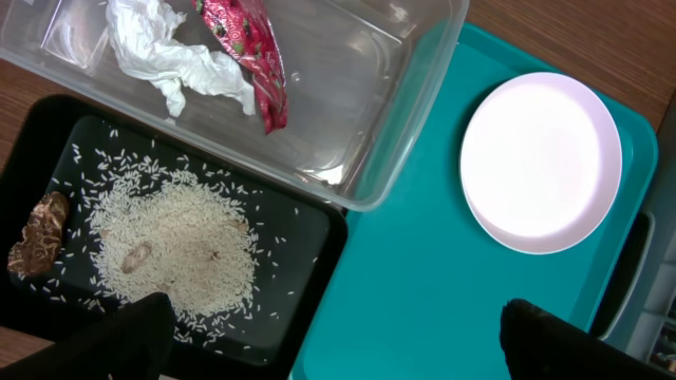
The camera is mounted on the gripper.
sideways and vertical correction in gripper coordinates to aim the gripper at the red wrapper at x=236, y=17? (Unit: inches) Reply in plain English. The sideways and vertical offset from the gripper's axis to the red wrapper at x=236, y=17 is 3.4 in left and 3.0 in up.
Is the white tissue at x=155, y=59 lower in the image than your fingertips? No.
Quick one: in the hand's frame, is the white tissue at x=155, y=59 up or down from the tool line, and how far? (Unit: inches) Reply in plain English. The up/down move of the end effector in its own frame that lines it up with the white tissue at x=155, y=59 is 1.9 in up.
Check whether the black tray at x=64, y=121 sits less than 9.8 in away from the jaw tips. no
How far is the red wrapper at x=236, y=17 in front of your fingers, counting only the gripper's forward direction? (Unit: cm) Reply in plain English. The forward offset of the red wrapper at x=236, y=17 from the gripper's fingertips along the tool axis is 24.5 cm.
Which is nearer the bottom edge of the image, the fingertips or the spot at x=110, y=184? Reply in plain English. The fingertips are nearer the bottom of the image than the spot at x=110, y=184.
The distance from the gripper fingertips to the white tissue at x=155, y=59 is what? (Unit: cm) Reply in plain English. The separation between the fingertips and the white tissue at x=155, y=59 measures 25.9 cm.
